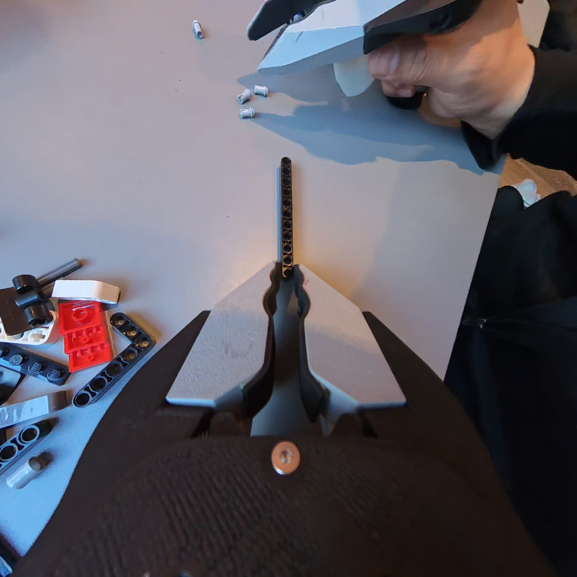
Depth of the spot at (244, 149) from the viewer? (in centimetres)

16.9 centimetres

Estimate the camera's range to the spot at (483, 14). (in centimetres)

14.2 centimetres

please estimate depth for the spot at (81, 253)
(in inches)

5.0 inches

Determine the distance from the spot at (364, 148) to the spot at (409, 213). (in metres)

0.066 metres

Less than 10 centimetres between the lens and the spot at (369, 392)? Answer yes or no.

Yes

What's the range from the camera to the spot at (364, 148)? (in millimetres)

202 millimetres

